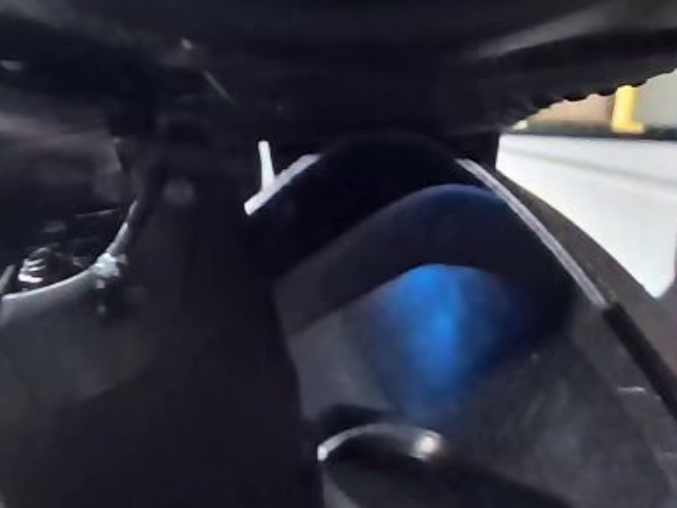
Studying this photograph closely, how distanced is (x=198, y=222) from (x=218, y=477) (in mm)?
39

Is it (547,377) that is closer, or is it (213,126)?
(213,126)

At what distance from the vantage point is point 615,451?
0.104m

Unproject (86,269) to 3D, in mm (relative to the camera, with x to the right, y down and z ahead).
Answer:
(-35, 2, 70)

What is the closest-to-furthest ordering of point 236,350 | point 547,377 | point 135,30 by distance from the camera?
point 135,30
point 236,350
point 547,377

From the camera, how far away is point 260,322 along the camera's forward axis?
8.4 cm

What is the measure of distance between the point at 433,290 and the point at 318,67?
0.081 metres

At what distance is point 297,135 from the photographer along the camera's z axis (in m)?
0.082

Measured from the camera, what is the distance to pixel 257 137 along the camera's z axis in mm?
79

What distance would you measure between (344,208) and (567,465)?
0.250 feet

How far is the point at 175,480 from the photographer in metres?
0.078

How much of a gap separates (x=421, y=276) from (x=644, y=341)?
55mm

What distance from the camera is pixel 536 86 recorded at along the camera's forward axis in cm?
7.5

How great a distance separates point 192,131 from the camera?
2.91 inches

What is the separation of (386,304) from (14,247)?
8.8 centimetres

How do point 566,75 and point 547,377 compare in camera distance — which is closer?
point 566,75

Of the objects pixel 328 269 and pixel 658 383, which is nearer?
pixel 658 383

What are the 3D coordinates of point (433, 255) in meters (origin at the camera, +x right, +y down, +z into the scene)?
(0.022, 0.000, 0.123)

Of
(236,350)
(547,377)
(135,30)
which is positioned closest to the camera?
(135,30)

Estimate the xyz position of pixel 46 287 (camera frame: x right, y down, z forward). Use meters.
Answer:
(-0.040, 0.005, 0.069)

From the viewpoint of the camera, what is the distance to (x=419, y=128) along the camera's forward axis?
0.273 feet

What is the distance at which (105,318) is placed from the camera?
0.228 ft

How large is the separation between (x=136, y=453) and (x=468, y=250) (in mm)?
66
